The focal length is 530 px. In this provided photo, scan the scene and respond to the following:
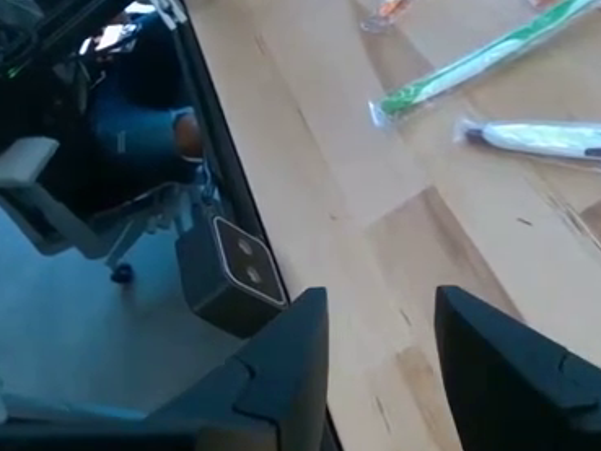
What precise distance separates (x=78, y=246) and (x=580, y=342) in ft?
3.855

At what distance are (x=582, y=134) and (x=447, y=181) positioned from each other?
0.066 m

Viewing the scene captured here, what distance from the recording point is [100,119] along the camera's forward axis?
1084 millimetres

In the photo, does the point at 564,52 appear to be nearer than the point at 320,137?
Yes

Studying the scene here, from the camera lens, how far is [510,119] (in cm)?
25.8

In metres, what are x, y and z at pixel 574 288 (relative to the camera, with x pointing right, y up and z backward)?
(0.112, -0.026, -0.208)

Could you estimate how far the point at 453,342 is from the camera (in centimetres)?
9.0

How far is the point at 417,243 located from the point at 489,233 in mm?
35

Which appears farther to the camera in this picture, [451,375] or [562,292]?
[562,292]

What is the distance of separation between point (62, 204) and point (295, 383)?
1.142 metres

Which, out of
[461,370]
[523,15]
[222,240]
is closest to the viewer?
[461,370]

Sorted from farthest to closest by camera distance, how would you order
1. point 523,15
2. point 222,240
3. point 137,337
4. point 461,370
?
point 137,337 > point 523,15 > point 222,240 > point 461,370

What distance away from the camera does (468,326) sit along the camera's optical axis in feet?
0.272

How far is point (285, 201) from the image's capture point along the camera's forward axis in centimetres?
31.6

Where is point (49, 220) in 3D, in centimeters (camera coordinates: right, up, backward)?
(-51.7, 1.1, -112.8)

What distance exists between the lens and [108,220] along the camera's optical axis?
117.5cm

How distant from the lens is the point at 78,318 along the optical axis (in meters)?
1.722

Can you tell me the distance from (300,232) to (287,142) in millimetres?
70

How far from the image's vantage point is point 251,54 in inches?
15.97

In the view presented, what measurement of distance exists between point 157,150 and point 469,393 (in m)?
1.056

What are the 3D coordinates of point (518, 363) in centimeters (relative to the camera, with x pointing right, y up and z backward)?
(2.9, -1.9, -6.9)

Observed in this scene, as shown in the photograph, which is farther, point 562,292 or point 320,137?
point 320,137

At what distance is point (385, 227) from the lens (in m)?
0.270
